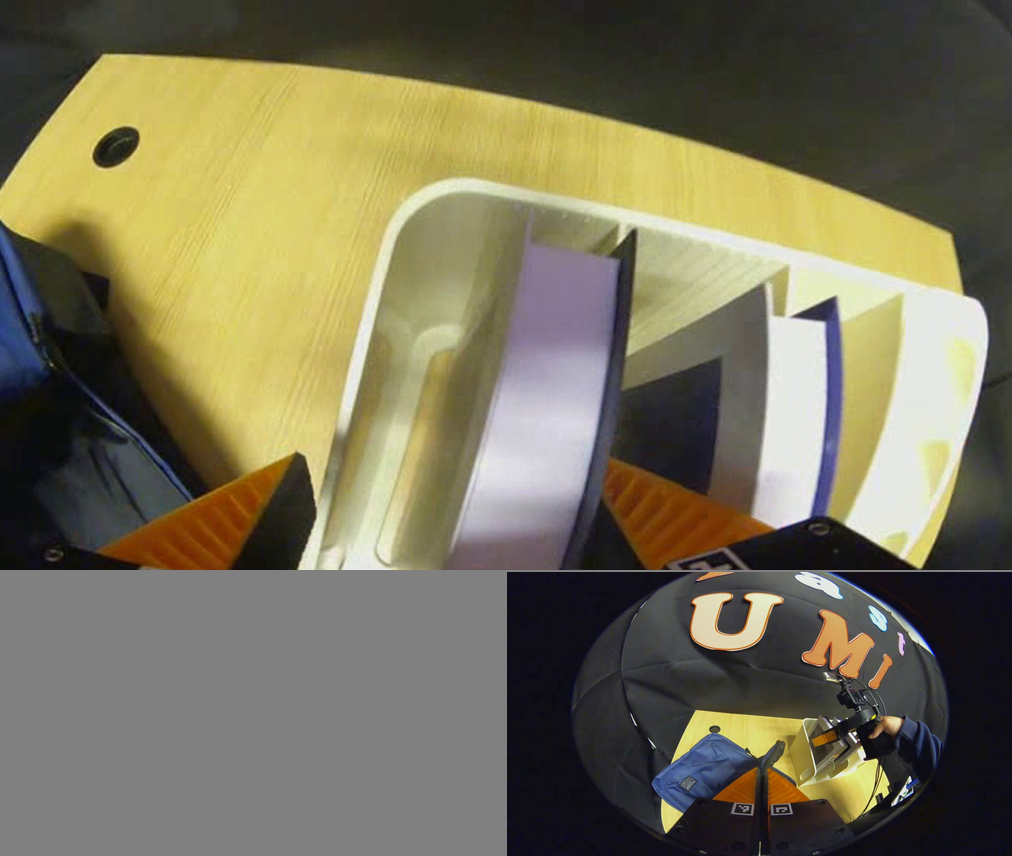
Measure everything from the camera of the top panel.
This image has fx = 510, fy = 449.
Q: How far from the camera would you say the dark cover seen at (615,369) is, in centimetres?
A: 13
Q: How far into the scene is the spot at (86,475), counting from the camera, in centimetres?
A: 23
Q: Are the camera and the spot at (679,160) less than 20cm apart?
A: nope
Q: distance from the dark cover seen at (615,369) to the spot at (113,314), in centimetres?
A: 37
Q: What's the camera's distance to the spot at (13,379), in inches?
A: 6
